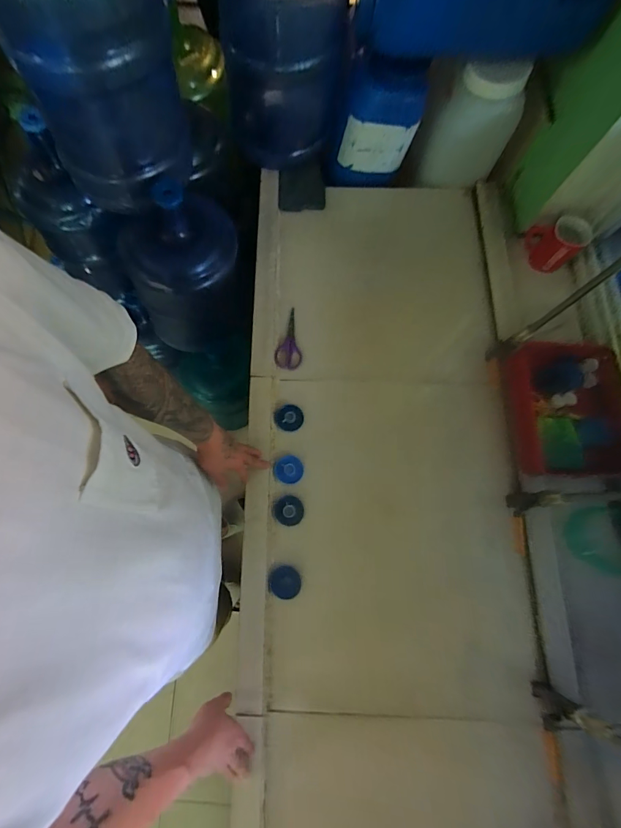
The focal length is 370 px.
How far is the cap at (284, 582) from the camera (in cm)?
68.3
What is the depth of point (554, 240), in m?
0.779
